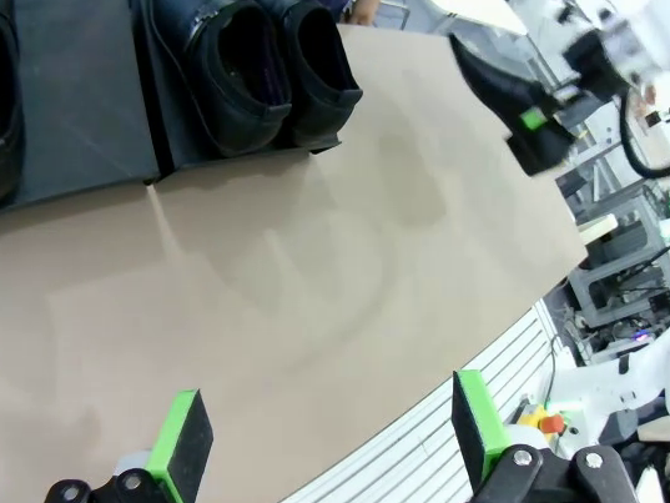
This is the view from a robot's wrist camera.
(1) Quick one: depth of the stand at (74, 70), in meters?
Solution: 0.346
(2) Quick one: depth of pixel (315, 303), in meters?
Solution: 0.513
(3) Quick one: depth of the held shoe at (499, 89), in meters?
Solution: 0.637
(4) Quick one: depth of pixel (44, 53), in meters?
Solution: 0.326
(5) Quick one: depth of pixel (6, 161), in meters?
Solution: 0.249
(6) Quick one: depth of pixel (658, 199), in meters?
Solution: 2.177
